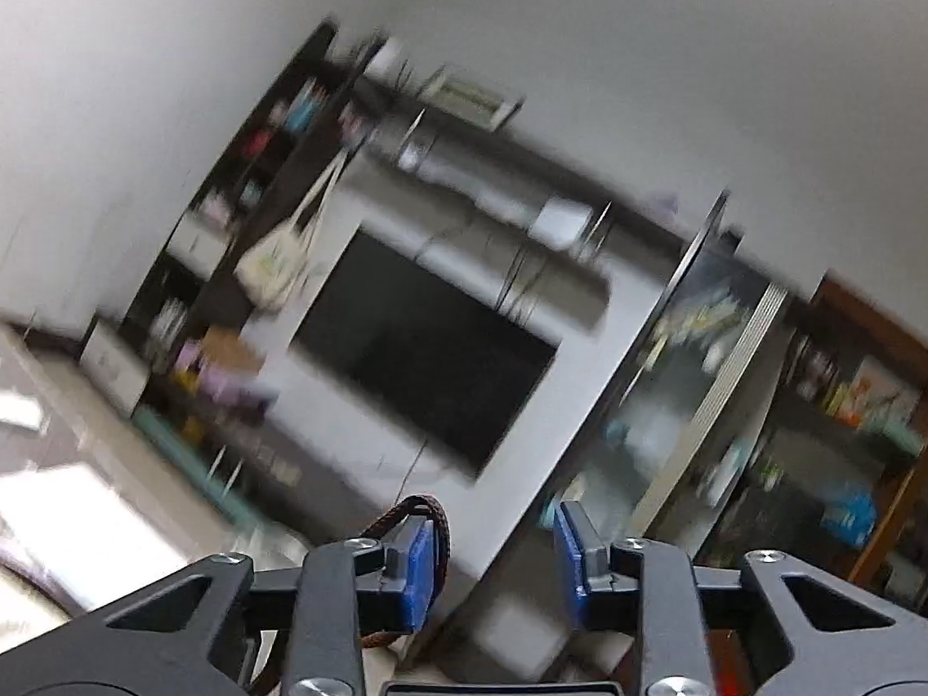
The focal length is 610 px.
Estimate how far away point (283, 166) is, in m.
2.401
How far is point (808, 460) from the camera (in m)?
2.328
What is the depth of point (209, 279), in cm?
239.3
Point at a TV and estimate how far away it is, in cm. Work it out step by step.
Location: (430, 352)
Endpoints: (383, 407), (458, 289)
Size in the image = √((458 − 383)² + (407 − 289)²) = 140 px
Physical size ≈ 57.7 cm
Distance from the camera = focal length × physical size ÷ size in the image = 610 × 57.7 ÷ 140 = 251.4 cm
